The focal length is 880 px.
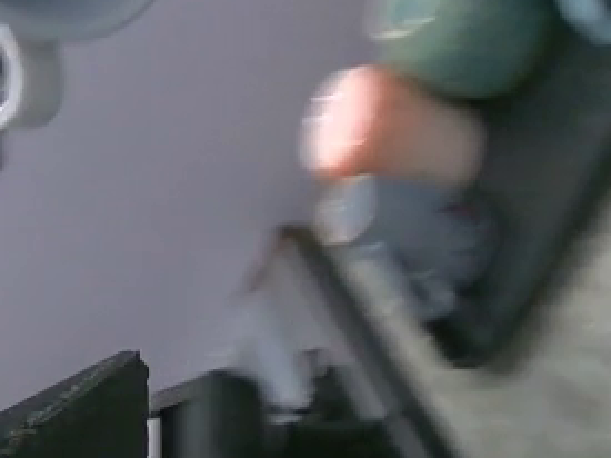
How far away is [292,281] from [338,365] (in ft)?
0.434

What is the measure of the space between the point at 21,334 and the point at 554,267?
0.525 meters

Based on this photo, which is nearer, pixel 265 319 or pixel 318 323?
pixel 318 323

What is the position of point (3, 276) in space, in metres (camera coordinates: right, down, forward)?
(-0.260, 0.043, 0.796)

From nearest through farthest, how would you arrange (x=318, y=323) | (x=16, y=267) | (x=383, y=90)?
(x=383, y=90) < (x=318, y=323) < (x=16, y=267)

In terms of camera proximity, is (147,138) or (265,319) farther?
(265,319)

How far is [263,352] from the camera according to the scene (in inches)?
31.53

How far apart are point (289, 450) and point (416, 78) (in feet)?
0.841

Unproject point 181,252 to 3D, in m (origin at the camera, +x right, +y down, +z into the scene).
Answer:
(-0.112, 0.022, 0.829)

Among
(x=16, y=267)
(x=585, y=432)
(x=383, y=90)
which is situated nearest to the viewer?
(x=585, y=432)

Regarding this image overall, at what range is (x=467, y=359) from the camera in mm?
526

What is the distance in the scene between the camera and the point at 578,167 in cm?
50.5

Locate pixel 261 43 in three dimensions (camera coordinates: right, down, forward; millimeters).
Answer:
(-35, -155, 752)

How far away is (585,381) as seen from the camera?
45.4 centimetres

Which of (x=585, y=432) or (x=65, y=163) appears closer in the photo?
(x=585, y=432)

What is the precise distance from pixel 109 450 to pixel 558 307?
1.299 ft

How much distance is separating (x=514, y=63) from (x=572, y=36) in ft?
0.132

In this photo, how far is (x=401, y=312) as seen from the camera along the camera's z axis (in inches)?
24.84

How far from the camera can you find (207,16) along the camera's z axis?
731 millimetres

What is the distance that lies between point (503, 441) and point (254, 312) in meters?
0.386

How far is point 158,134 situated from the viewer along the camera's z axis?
0.769m

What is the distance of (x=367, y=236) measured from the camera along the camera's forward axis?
53.8cm

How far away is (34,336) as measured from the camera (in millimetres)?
833
